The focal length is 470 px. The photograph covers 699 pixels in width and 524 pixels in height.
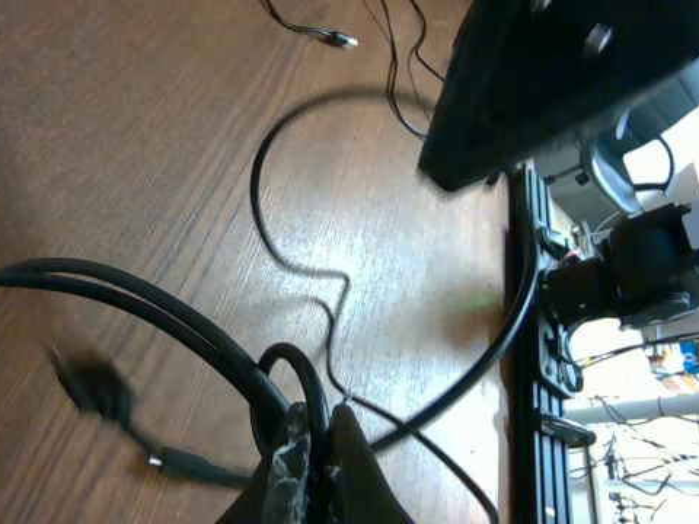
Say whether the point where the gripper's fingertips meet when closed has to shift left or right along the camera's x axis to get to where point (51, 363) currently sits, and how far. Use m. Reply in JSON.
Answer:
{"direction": "left", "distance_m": 0.125}

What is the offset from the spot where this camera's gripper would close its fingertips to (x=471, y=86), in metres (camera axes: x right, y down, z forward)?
(0.042, -0.088, 0.051)

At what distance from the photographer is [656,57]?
0.450 feet

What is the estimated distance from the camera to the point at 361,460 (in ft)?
0.229

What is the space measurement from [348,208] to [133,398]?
8.44 inches

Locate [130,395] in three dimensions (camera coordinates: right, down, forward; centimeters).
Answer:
(-10.4, 6.3, 21.9)

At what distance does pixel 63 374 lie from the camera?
0.202m

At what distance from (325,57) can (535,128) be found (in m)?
0.319

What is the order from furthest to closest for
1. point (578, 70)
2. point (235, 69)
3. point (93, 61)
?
point (235, 69), point (93, 61), point (578, 70)

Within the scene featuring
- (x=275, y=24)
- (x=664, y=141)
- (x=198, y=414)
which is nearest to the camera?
(x=198, y=414)

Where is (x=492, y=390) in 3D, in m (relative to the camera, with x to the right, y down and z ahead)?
(0.129, 0.117, 0.431)

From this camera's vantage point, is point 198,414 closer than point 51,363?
No

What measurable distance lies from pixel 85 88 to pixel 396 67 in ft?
1.098

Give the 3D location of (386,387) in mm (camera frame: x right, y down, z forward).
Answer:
(26, 90, 339)

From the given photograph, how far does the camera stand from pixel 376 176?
0.414 meters

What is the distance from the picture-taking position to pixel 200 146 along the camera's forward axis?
0.963 ft

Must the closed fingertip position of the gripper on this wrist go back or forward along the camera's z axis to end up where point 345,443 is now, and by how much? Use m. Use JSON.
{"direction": "back", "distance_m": 0.021}

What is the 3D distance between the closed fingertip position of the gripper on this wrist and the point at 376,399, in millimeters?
242

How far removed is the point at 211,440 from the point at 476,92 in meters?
0.203

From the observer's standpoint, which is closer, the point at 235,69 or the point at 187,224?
the point at 187,224

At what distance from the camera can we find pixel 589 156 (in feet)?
7.029

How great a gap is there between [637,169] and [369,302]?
2693 mm

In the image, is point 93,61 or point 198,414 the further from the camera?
point 93,61

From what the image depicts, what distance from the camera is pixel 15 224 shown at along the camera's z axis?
20.7cm

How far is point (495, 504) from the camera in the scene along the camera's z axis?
0.382 meters

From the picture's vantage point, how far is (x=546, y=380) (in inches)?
17.77

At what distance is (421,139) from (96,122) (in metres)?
0.324
